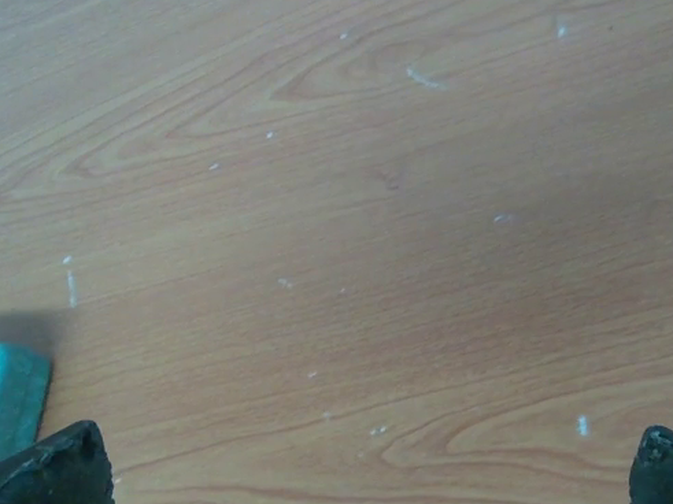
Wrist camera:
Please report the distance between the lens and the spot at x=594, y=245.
about 0.209 meters
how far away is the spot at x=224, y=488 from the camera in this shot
about 0.230 meters
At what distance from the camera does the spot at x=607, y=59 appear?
about 0.236 meters
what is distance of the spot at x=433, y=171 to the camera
about 0.247 meters
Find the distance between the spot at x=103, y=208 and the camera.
about 0.316 meters
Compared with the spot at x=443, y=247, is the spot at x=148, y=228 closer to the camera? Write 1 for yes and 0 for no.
0
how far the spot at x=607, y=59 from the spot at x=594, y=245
about 0.090 meters
